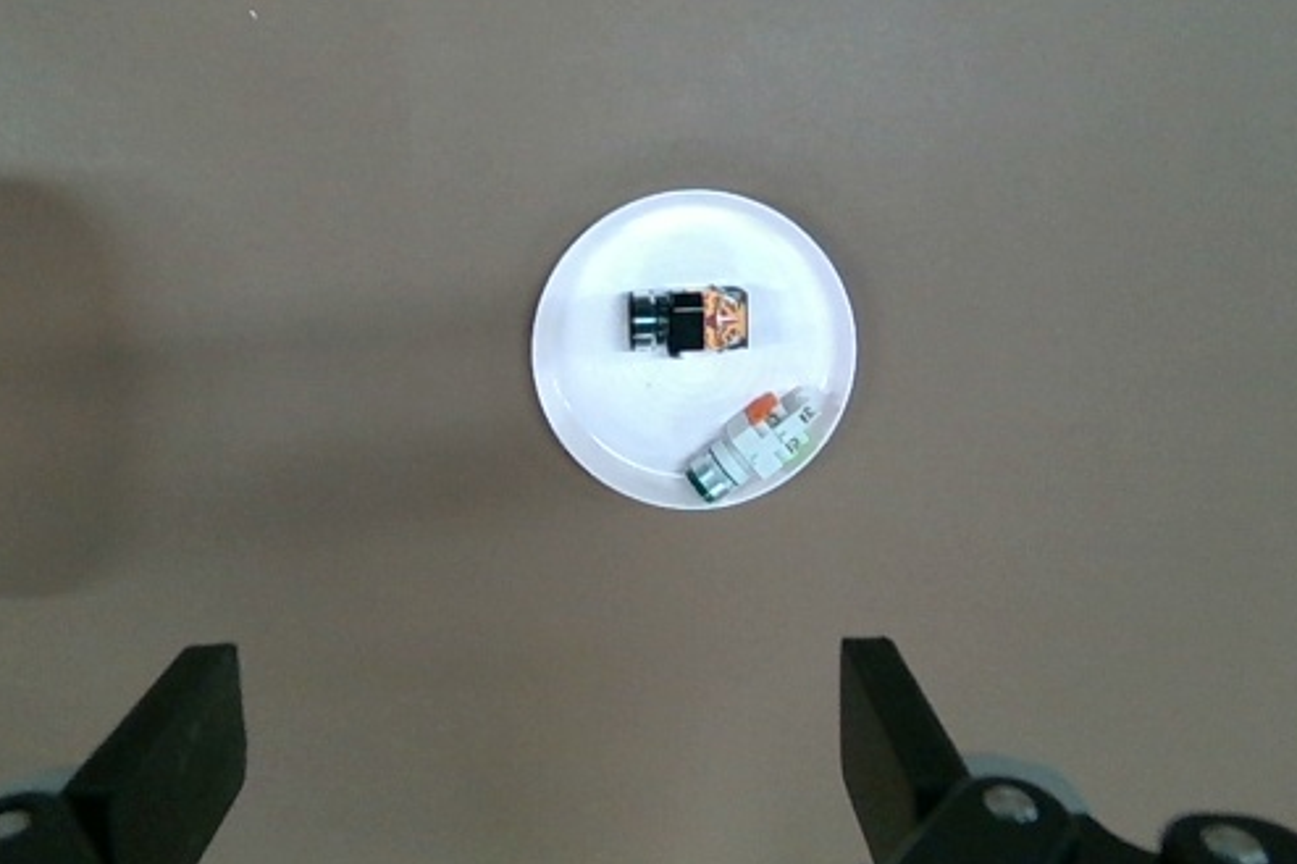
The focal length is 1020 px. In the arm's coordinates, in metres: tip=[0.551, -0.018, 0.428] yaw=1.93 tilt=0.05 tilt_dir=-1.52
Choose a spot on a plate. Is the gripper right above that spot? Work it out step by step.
Plate: pixel (634, 416)
Going straight down, the gripper lands at: (613, 317)
Gap right in the image ≈ 0.011 m
Gap up in the image ≈ -0.059 m
Image right, in the arm's axes = (cos(yaw), sin(yaw)) = (cos(1.93), sin(1.93)) = (-0.352, 0.936)
Image up, in the arm's axes = (-sin(yaw), cos(yaw)) = (-0.936, -0.352)
Move = gap right * image right + gap up * image up = 0.011 * (-0.352, 0.936) + (-0.059) * (-0.936, -0.352) = (0.051, 0.031) m
Target = tip + move = (0.551, -0.018) + (0.051, 0.031) = (0.602, 0.013) m
Length of the move = sqrt(0.051^2 + 0.031^2) = 0.060 m
Lined up (within 0.02 m)? 0.060 >= 0.02, so no
